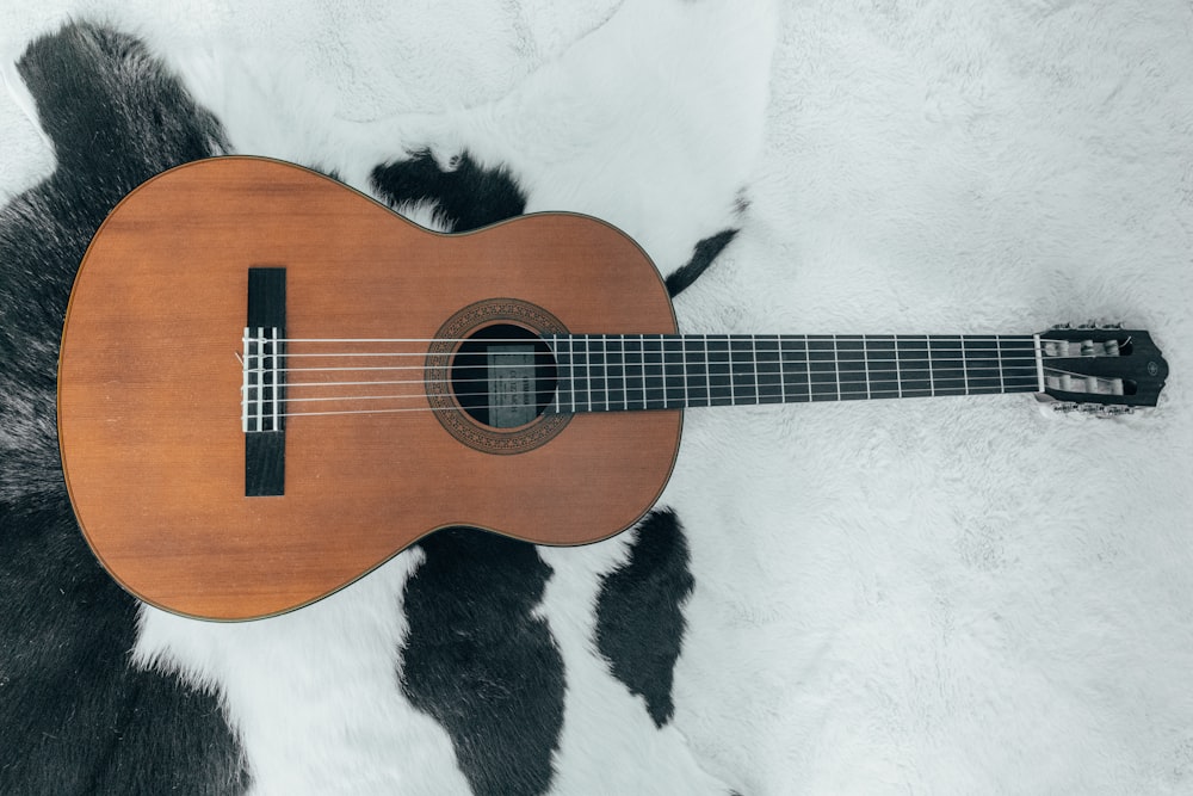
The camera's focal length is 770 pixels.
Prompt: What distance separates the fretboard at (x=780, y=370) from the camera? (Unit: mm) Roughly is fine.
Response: Approx. 674mm.

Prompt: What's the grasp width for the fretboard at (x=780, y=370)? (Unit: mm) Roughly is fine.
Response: Approx. 60mm.

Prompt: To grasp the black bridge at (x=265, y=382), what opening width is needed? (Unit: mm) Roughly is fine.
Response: Approx. 33mm.

